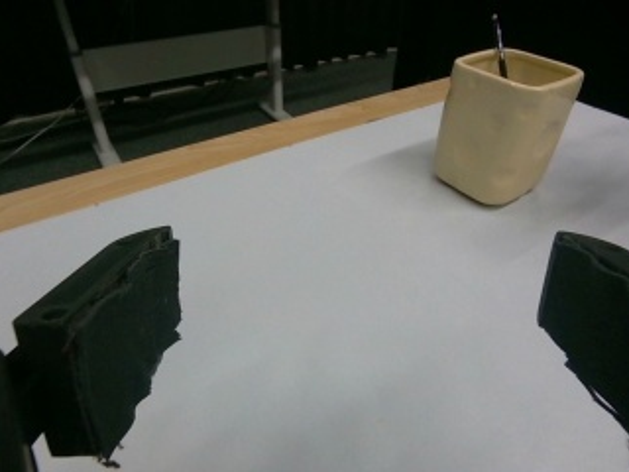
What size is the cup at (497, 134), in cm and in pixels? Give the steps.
Physical size ≈ 13.9 cm
Edges: (476, 200), (525, 51)
Apparent size = √((525 - 476)² + (200 - 51)²) = 157 px
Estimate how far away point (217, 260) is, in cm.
31.8
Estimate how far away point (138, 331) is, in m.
0.077
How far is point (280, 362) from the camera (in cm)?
25.2
